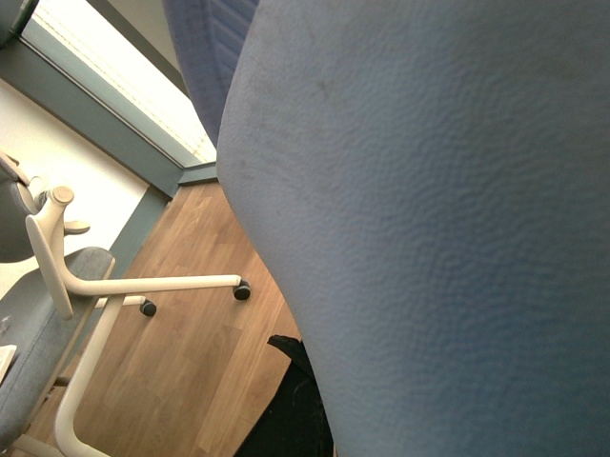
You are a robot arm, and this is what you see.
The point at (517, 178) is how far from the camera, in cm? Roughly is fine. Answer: Looks like 7 cm.
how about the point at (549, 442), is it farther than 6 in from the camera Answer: no
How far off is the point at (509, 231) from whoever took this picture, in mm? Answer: Roughly 68 mm from the viewpoint.
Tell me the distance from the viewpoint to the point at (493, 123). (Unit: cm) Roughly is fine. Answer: The depth is 7 cm.
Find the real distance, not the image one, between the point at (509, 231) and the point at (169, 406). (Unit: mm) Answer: About 1067 mm.
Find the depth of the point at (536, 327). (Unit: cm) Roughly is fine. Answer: Depth: 7 cm.
